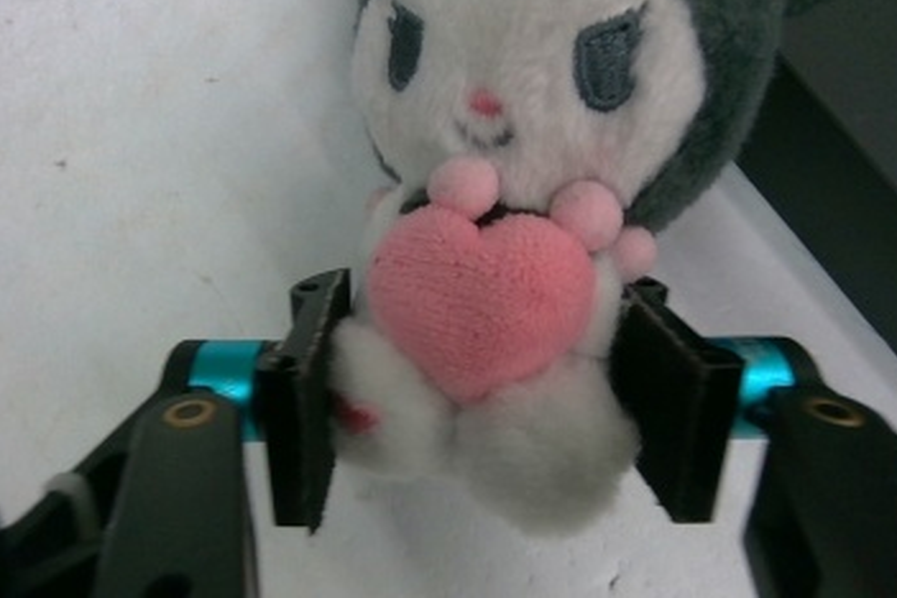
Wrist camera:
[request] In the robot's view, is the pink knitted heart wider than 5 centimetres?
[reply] no
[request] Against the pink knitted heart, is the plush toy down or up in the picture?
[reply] up
